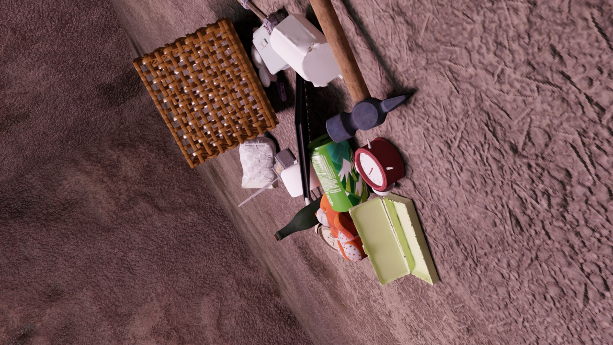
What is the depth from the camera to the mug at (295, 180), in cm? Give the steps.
Edges: (284, 186), (315, 171)
Physical size across the view ≈ 8.1 cm
Size in pixels = √((315 - 284)² + (186 - 171)²) = 34 px
Focal length ≈ 440 px
Distance from the camera = focal length × physical size / size in pixels = 440 × 8.1 / 34 = 104.8 cm
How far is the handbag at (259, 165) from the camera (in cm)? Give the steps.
Edges: (257, 136), (257, 188)
Physical size across the view ≈ 15.4 cm
Size in pixels = 188 - 136 = 52 px
Distance from the camera = focal length × physical size / size in pixels = 440 × 15.4 / 52 = 130.3 cm
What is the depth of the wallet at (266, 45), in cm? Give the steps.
Edges: (271, 13), (274, 74)
Physical size across the view ≈ 12.0 cm
Size in pixels = √((274 - 271)² + (74 - 13)²) = 61 px
Distance from the camera = focal length × physical size / size in pixels = 440 × 12.0 / 61 = 86.6 cm
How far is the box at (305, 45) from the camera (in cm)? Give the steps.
Edges: (282, 20), (341, 77)
Physical size across the view ≈ 13.5 cm
Size in pixels = √((341 - 282)² + (77 - 20)²) = 82 px
Distance from the camera = focal length × physical size / size in pixels = 440 × 13.5 / 82 = 72.4 cm
